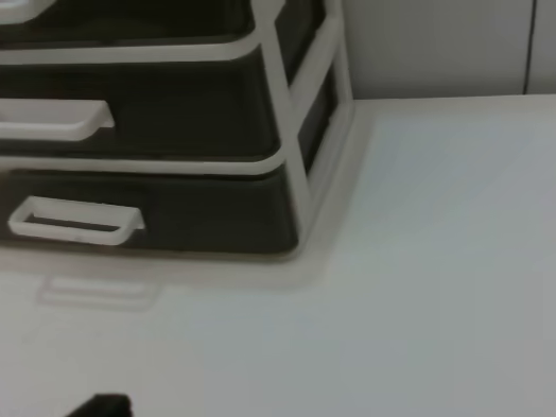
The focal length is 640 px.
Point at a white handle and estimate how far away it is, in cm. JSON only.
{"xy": [125, 218], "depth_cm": 51.2}
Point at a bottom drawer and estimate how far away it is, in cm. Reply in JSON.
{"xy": [88, 209], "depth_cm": 52.0}
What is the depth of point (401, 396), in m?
0.432
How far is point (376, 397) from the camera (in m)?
0.434
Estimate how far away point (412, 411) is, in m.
0.423
